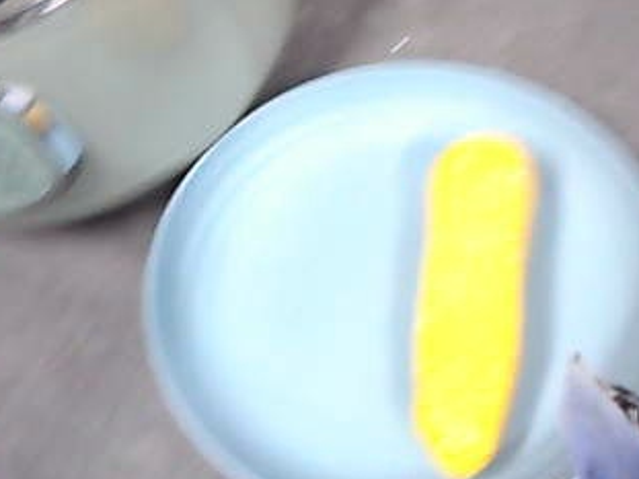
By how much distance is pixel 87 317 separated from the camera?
39.7 cm

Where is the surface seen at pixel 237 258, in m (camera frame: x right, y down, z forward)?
(-0.035, 0.008, 0.393)

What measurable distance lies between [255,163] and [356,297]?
0.251 ft

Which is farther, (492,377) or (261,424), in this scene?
(261,424)

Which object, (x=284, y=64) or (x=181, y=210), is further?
(x=284, y=64)

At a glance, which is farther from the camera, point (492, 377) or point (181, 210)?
point (181, 210)

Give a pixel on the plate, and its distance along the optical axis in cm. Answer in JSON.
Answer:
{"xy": [280, 288], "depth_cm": 38.4}

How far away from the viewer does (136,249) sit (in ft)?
1.342

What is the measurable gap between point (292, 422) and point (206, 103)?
133 millimetres

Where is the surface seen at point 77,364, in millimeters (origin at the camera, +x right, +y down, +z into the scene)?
(-102, 53, 386)

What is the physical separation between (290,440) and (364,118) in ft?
0.479

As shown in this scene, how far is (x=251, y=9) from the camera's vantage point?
1.226ft

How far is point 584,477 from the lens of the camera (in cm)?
13.0

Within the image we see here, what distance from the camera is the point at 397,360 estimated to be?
1.188 feet

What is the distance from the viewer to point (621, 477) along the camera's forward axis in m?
0.120

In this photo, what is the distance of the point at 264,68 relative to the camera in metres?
0.403

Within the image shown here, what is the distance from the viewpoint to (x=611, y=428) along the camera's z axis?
0.401 feet

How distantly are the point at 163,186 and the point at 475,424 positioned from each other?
0.594 feet
